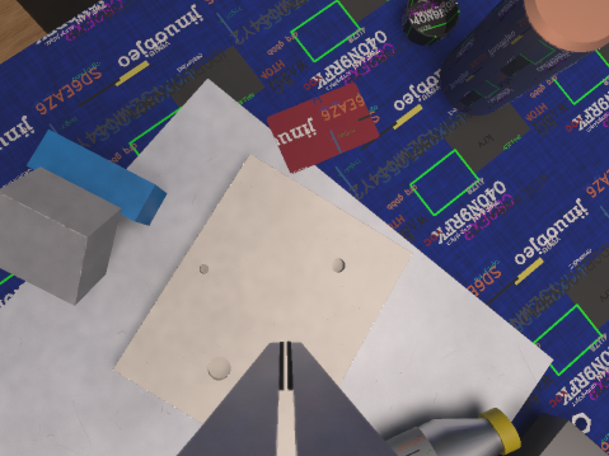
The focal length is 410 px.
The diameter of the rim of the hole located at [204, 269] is 0.7 cm.
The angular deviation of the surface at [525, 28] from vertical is 1 degree.
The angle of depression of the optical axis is 82 degrees.
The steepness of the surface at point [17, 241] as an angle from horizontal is 41 degrees.
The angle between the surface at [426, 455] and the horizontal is 42 degrees.
